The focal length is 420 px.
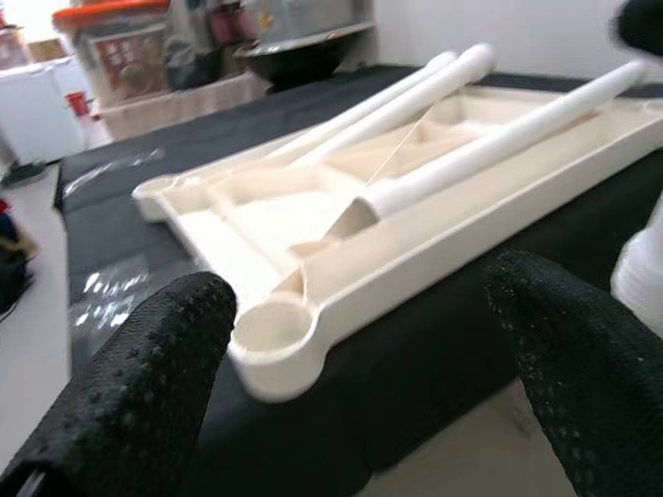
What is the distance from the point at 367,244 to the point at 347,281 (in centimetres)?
2.9

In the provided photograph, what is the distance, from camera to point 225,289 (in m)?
0.10

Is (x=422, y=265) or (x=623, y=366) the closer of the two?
(x=623, y=366)

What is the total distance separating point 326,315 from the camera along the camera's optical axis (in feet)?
0.85

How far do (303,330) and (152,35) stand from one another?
4.567 feet

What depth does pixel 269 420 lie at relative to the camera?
0.25 metres

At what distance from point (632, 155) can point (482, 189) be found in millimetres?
154

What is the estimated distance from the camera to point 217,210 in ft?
1.54

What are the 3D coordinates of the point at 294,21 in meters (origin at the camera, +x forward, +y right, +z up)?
(1.110, -0.107, 0.599)

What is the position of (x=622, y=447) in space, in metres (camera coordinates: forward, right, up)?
(0.062, 0.042, -0.029)

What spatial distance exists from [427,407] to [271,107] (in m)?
0.75

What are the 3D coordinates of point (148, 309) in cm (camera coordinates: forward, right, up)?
(7.8, -3.5, -1.1)

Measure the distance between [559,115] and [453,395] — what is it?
28.6cm

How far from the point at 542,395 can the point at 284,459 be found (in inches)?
8.54

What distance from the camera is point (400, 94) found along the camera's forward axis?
22.57 inches

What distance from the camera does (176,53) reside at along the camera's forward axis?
1354mm

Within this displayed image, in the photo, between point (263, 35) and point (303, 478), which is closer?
point (303, 478)

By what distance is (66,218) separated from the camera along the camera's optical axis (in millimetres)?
569

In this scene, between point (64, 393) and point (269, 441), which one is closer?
point (64, 393)

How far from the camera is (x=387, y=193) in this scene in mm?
334

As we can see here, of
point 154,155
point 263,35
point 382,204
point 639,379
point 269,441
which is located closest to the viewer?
point 639,379

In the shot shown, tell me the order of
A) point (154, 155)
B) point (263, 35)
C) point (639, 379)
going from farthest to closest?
point (263, 35)
point (154, 155)
point (639, 379)

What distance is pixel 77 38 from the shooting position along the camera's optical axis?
1244 millimetres
